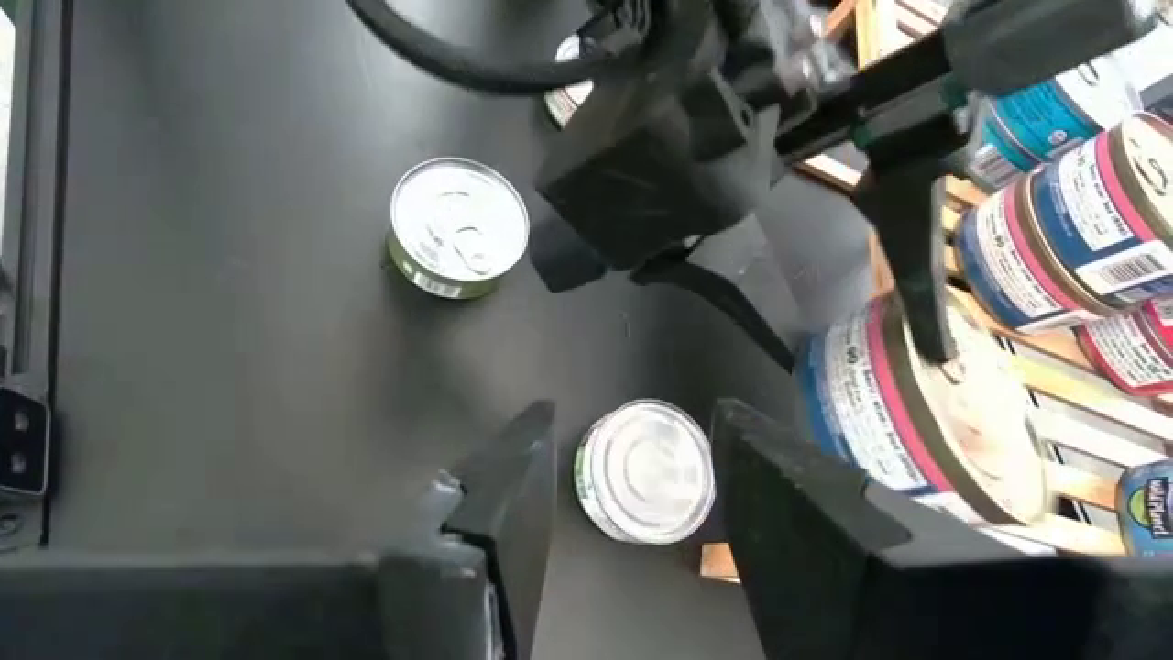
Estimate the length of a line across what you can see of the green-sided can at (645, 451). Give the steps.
Physical size: about 8.5 cm
Edges: (645, 398), (645, 543)
Size in pixels = 543 - 398 = 145 px
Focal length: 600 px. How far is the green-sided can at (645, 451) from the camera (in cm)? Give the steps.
Depth = focal length * physical size / size in pixels = 600 * 8.5 / 145 = 35.2 cm
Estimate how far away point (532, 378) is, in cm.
38.4
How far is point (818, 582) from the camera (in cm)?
7.4
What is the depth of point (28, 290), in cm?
29.9
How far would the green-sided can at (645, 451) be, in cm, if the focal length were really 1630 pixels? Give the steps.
Depth = focal length * physical size / size in pixels = 1630 * 8.5 / 145 = 95.6 cm
